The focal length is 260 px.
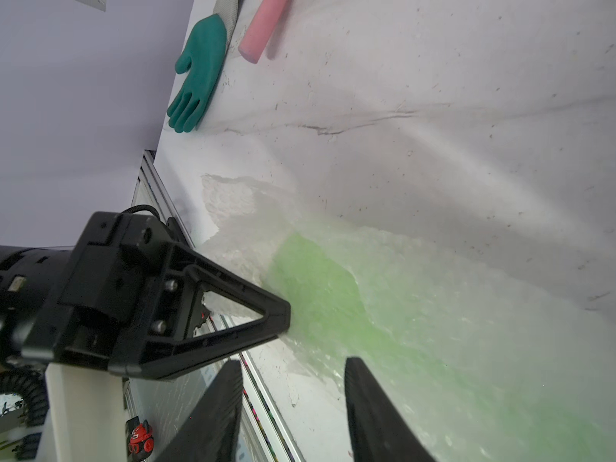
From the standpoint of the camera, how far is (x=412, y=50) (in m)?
0.20

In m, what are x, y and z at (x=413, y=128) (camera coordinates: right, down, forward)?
(0.081, -0.074, 0.206)

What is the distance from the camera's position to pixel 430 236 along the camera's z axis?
20.1cm

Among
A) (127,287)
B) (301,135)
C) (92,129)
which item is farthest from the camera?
(92,129)

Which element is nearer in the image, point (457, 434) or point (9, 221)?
point (457, 434)

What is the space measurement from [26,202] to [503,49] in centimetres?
77.8

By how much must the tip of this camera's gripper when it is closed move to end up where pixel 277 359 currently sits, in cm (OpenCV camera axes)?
(-3.1, 9.3, 21.4)

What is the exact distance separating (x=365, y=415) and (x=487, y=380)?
0.512 feet

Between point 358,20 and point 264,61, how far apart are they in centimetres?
12.8

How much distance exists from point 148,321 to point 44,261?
0.07 m

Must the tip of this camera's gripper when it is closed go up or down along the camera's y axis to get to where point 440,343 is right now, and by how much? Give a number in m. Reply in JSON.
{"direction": "down", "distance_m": 0.028}

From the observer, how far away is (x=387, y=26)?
0.22 metres

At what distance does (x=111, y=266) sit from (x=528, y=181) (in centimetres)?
23.6

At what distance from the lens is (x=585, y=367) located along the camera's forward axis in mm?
155

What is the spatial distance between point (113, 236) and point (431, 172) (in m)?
0.21

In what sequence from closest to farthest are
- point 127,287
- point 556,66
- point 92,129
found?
point 127,287
point 556,66
point 92,129

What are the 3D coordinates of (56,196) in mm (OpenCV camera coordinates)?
(-545, -69, 521)

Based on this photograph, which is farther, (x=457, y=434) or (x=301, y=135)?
(x=301, y=135)

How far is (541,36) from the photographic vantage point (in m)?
0.16

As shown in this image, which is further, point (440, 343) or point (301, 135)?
point (301, 135)

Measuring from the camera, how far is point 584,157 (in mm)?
152

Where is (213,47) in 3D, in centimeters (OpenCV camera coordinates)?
(-13.7, -24.9, 36.3)

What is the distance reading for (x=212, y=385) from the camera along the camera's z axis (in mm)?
78

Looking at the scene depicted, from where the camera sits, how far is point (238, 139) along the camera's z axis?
349mm

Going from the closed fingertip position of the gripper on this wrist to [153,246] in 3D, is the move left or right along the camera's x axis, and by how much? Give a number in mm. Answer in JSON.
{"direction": "left", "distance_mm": 78}

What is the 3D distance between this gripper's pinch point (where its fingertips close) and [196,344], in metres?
0.07

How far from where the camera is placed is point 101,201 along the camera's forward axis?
587 mm
